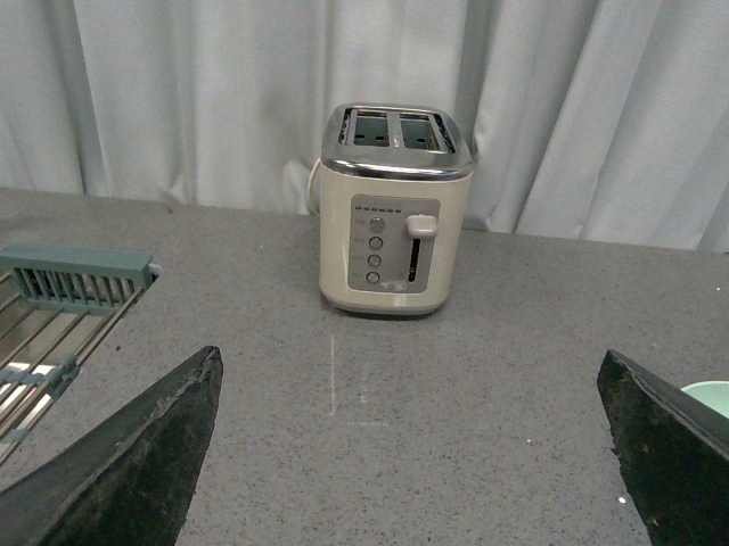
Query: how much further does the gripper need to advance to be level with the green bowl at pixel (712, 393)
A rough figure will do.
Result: About 218 millimeters.
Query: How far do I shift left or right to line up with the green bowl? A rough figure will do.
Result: 301 millimeters right.
